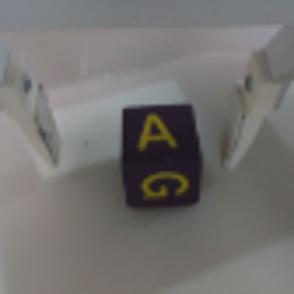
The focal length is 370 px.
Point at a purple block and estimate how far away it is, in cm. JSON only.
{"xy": [166, 155], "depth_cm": 15.4}
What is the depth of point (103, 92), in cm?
23.2
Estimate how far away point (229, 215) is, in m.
0.174
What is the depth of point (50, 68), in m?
0.233
